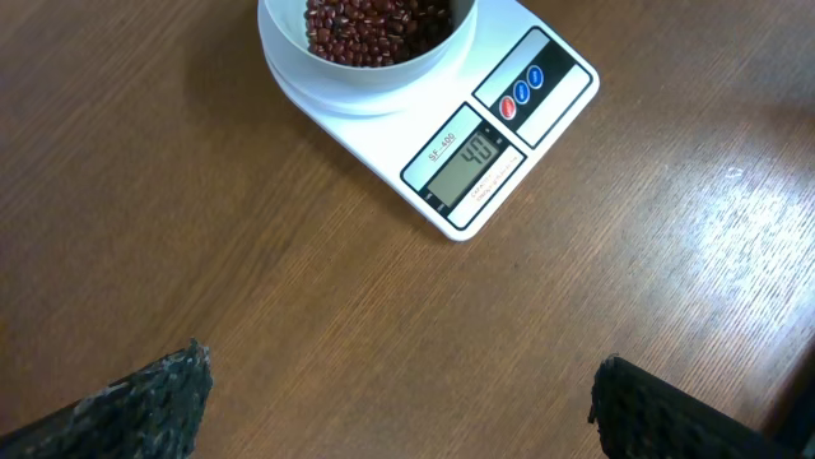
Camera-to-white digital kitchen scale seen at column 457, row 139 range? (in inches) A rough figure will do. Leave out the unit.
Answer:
11
